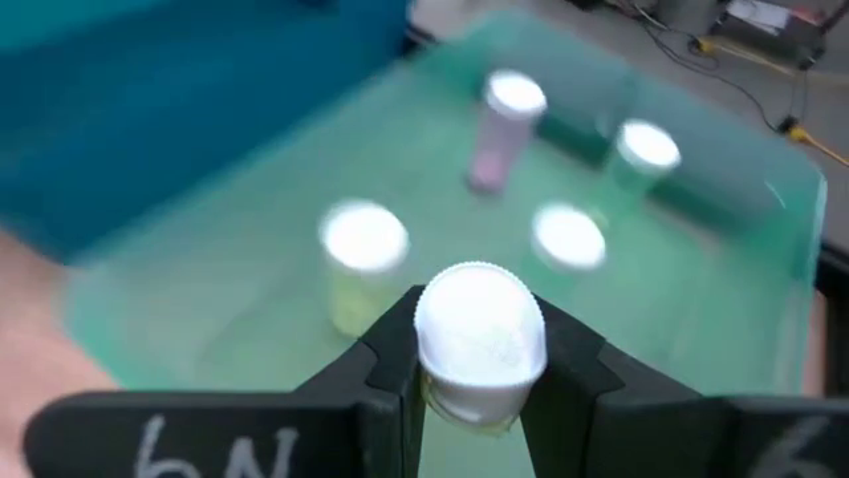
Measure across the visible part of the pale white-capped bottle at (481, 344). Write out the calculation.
Actual size ≈ 3.2 cm
Edges: (472, 262), (491, 430)
Apparent size = sqrt((491 - 472)^2 + (430 - 262)^2) = 169 px
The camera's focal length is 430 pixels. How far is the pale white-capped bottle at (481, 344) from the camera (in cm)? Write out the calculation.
Depth = focal length * actual size / apparent size = 430 * 3.2 / 169 = 8.1 cm
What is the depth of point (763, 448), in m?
0.037
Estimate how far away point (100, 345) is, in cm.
17.2
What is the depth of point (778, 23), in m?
1.689
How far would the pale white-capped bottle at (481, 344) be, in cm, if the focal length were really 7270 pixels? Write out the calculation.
Depth = focal length * actual size / apparent size = 7270 * 3.2 / 169 = 137.7 cm
